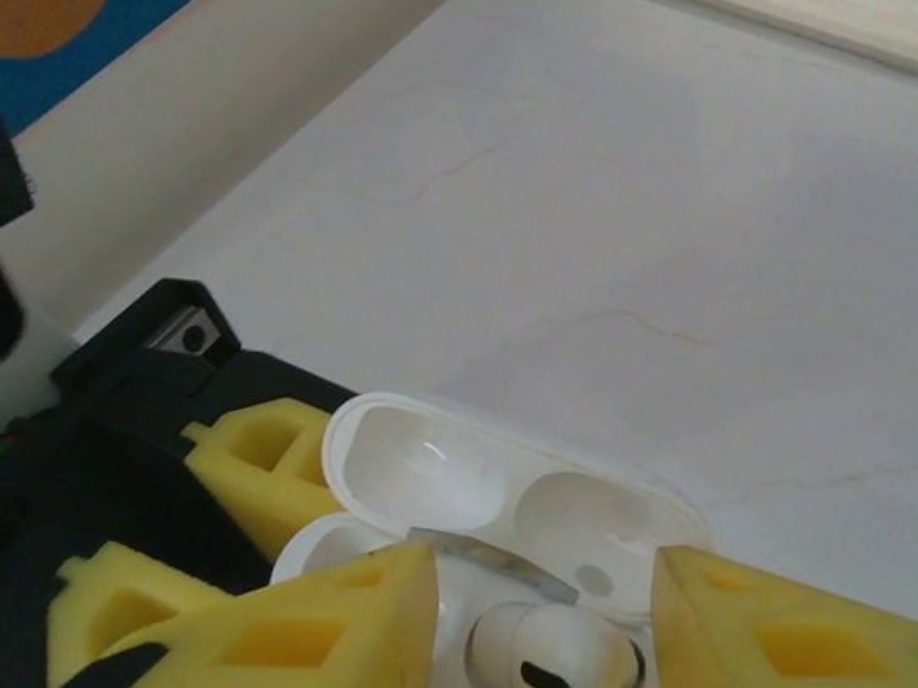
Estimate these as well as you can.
- How far from the tips of my gripper is the earbud? Reply in plain English.
- From the end effector fingertips to the earbud it is 0.014 m.
